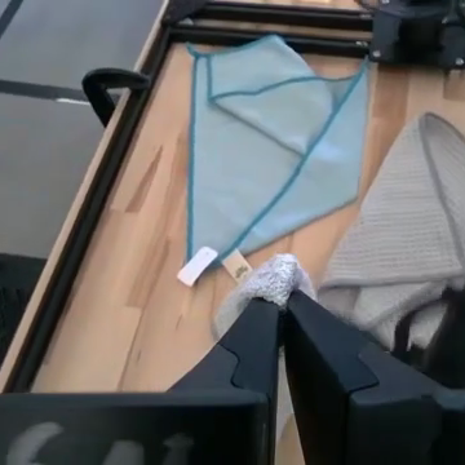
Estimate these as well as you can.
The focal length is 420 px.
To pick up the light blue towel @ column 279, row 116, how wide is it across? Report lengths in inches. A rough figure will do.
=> I'd put it at 9 in.
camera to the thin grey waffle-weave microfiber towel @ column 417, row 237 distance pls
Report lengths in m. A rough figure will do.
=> The camera is 0.48 m from the thin grey waffle-weave microfiber towel @ column 417, row 237.
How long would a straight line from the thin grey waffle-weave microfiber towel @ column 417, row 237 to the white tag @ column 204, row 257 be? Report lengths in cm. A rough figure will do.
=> roughly 25 cm
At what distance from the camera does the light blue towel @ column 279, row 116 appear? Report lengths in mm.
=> It's about 566 mm away.
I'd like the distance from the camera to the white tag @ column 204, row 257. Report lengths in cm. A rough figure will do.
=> It's roughly 49 cm from the lens.
